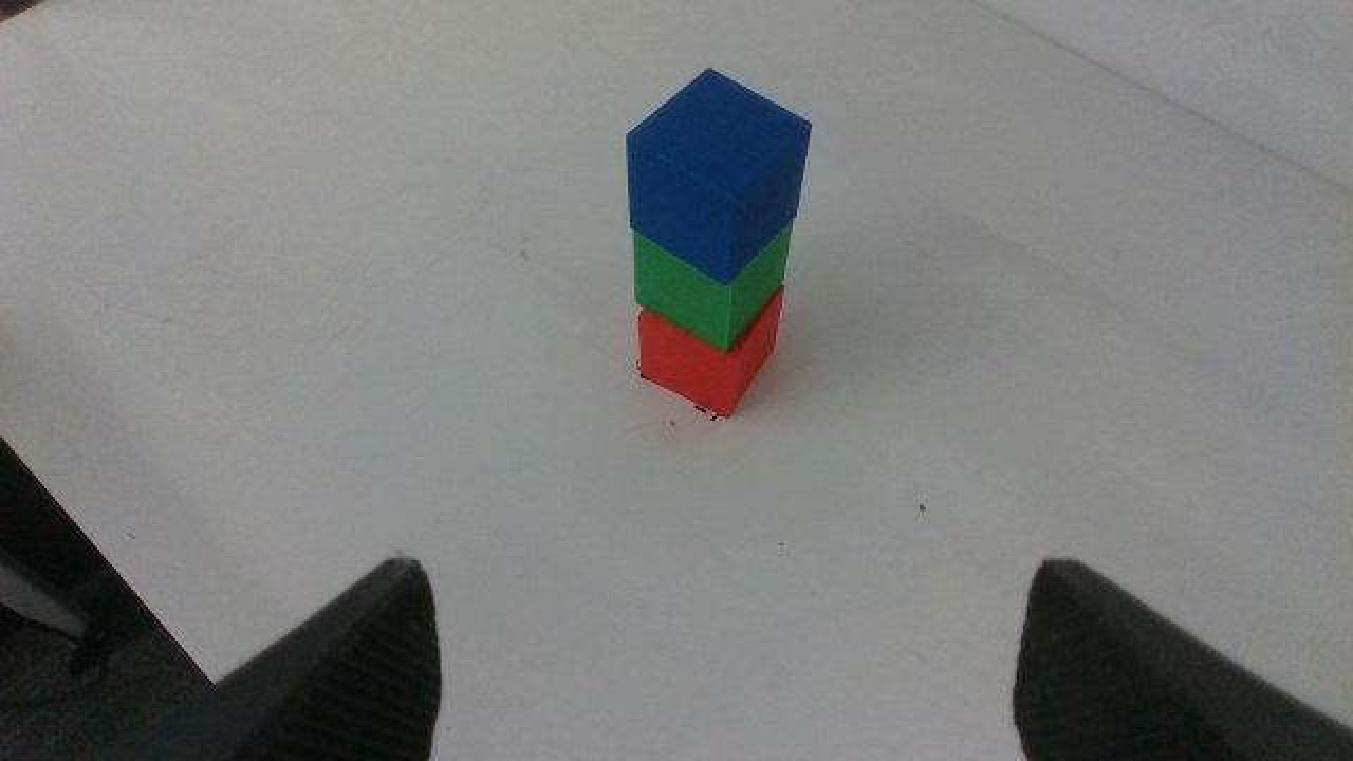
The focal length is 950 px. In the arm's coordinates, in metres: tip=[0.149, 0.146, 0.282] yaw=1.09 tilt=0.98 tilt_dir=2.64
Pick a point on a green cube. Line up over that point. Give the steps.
Green cube: pixel (711, 307)
Where the gripper would land: below the picture
Gap right in the picture: about 0.014 m
Gap up in the picture: about 0.214 m
Picture right, in the arm's axes = (cos(yaw), sin(yaw)) = (cos(1.09), sin(1.09)) = (0.462, 0.887)
Picture up, in the arm's axes = (-sin(yaw), cos(yaw)) = (-0.887, 0.462)
Move = gap right * picture right + gap up * picture up = 0.014 * (0.462, 0.887) + 0.214 * (-0.887, 0.462) = (-0.183, 0.111) m
New position = tip + move = (0.149, 0.146) + (-0.183, 0.111) = (-0.034, 0.257) m
Distance to move = sqrt((-0.183)^2 + 0.111^2) = 0.214 m
Already lined up (within 0.02 m)? 0.214 >= 0.02, so no
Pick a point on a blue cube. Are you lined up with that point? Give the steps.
Blue cube: pixel (715, 149)
Where the gripper would land: below the picture
Gap right in the picture: about 0.011 m
Gap up in the picture: about 0.223 m
Picture right, in the arm's axes = (cos(yaw), sin(yaw)) = (cos(1.09), sin(1.09)) = (0.462, 0.887)
Picture up, in the arm's axes = (-sin(yaw), cos(yaw)) = (-0.887, 0.462)
Move = gap right * picture right + gap up * picture up = 0.011 * (0.462, 0.887) + 0.223 * (-0.887, 0.462) = (-0.193, 0.113) m
New position = tip + move = (0.149, 0.146) + (-0.193, 0.113) = (-0.044, 0.259) m
Distance to move = sqrt((-0.193)^2 + 0.113^2) = 0.224 m
Lined up (within 0.02 m)? 0.224 >= 0.02, so no
